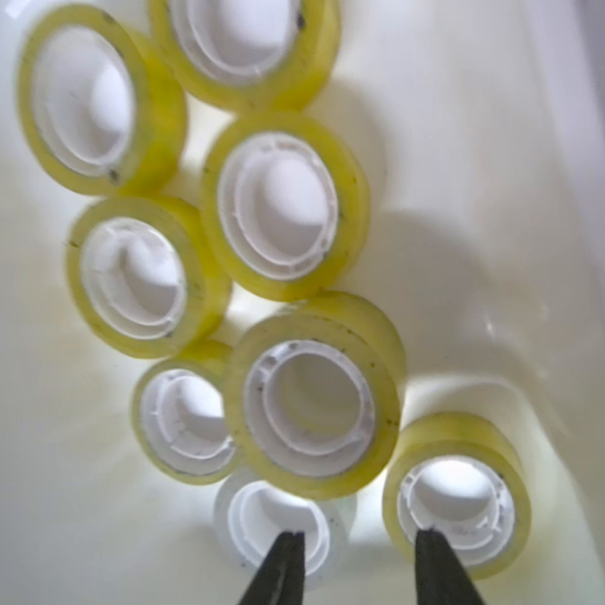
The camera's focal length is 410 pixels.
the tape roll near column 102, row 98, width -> 4.7 cm.
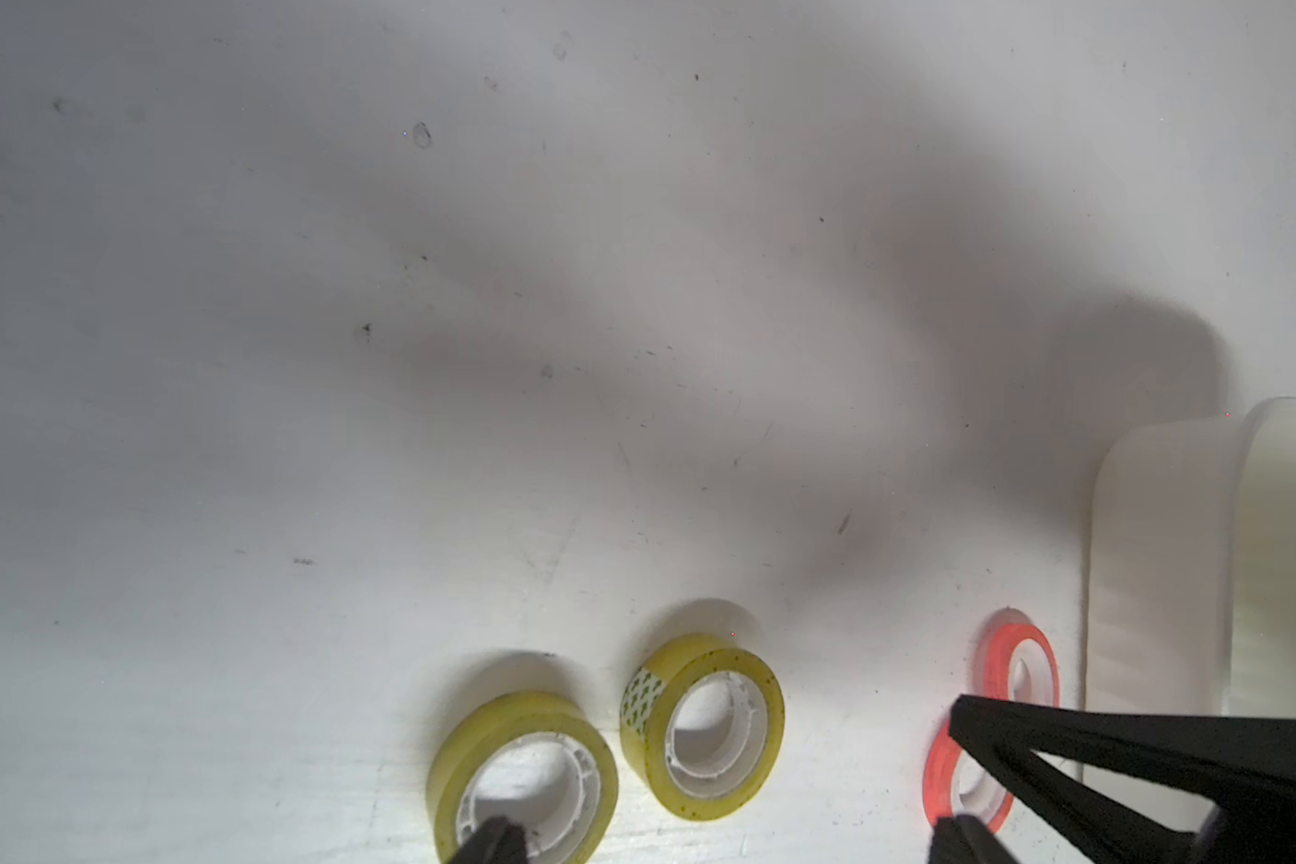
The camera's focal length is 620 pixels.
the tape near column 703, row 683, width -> 5.1 cm.
